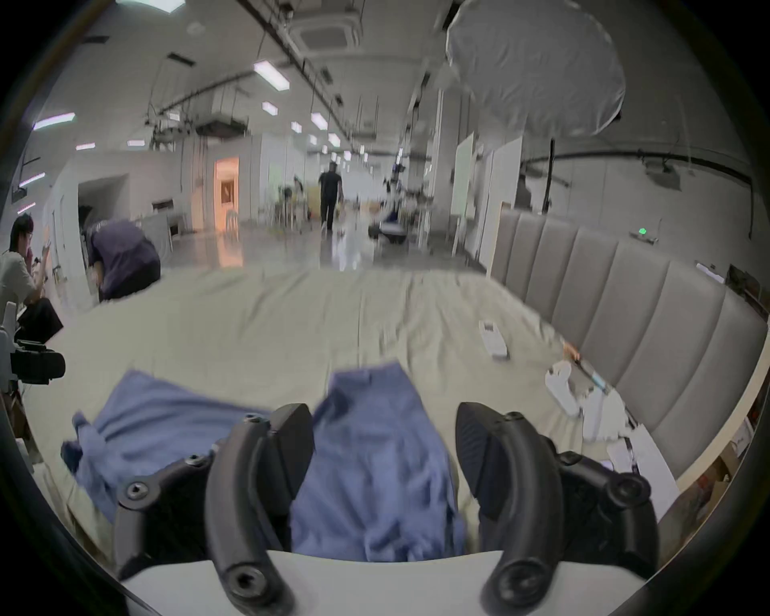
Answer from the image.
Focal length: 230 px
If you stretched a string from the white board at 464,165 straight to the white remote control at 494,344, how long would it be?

403.8 centimeters.

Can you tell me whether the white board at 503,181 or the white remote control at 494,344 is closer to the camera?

The white remote control.

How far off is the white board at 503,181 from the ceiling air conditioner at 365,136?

558.3 centimeters.

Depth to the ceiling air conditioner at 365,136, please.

583.1 centimeters.

